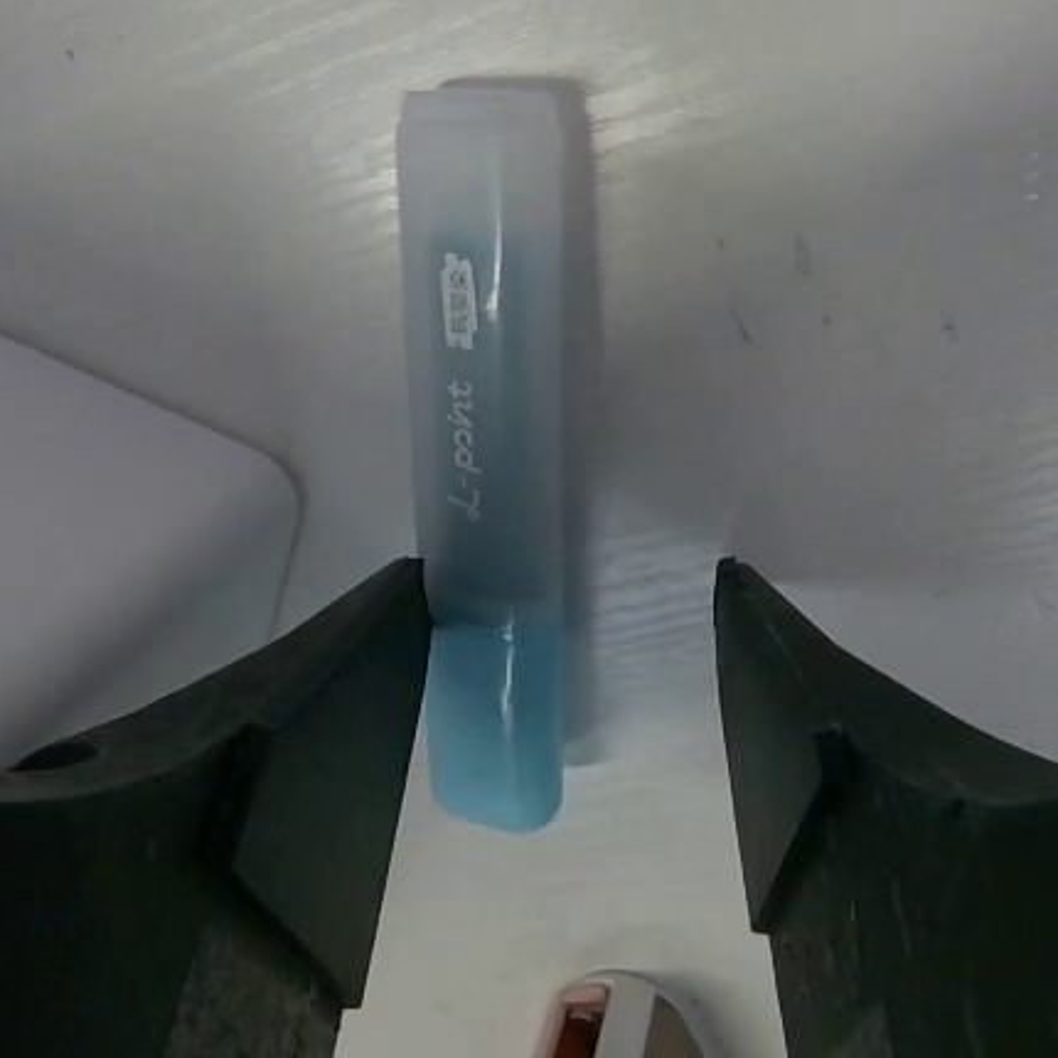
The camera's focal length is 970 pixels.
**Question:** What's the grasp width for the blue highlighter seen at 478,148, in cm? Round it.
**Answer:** That'd be about 2 cm.

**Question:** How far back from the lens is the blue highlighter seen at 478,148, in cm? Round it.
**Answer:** Estimated at 12 cm.

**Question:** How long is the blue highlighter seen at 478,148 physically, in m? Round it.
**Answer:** It's 0.11 m long.

